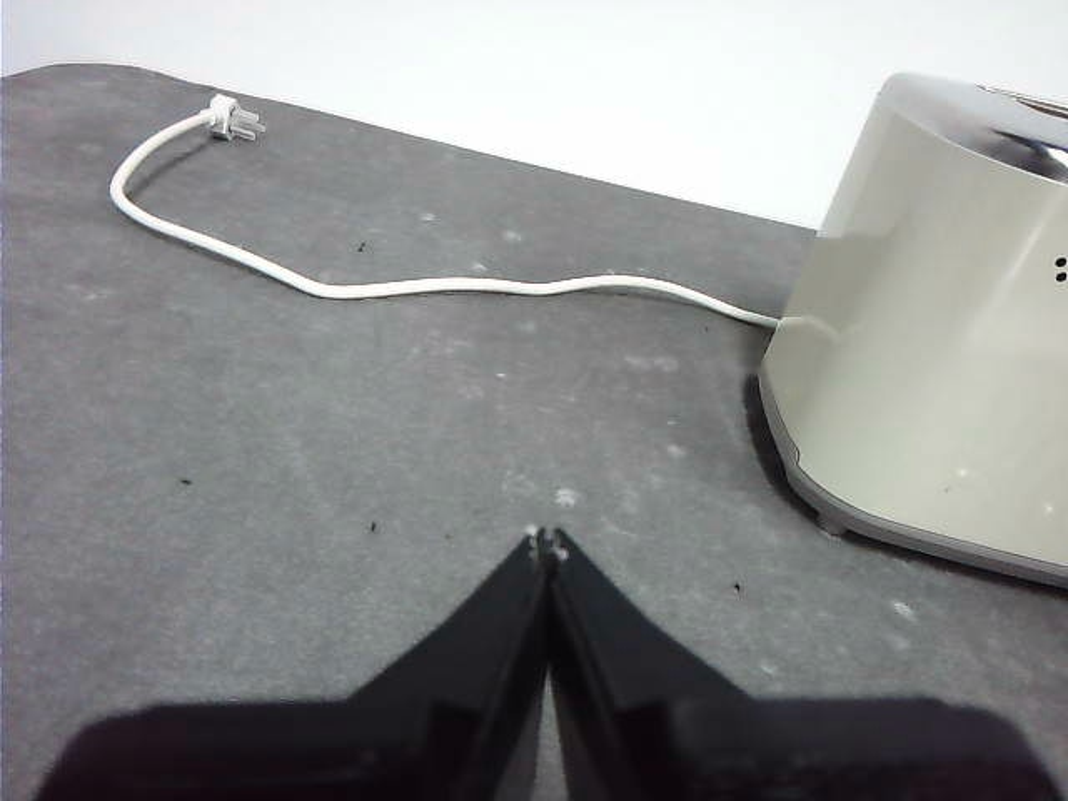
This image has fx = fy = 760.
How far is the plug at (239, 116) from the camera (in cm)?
61.4
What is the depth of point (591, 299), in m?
0.517
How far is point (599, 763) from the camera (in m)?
0.081
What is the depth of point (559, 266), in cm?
55.2
